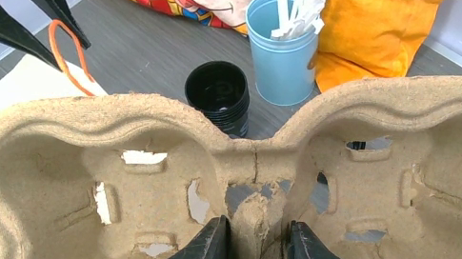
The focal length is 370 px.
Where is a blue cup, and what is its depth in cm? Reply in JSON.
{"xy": [284, 64], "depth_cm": 55.5}
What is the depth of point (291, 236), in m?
0.130
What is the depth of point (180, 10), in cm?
69.3
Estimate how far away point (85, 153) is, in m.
0.157
